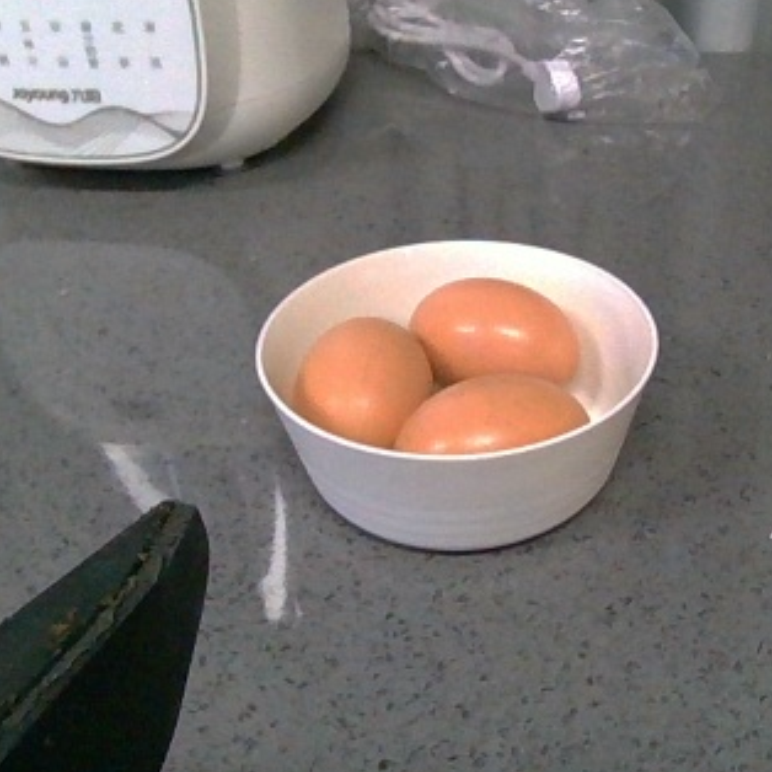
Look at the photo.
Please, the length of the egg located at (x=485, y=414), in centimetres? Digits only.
5.0
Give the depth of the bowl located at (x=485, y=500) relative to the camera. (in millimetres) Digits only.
258
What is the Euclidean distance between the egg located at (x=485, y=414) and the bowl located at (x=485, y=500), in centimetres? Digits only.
2.3
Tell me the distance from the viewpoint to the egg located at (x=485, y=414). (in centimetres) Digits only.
26.5
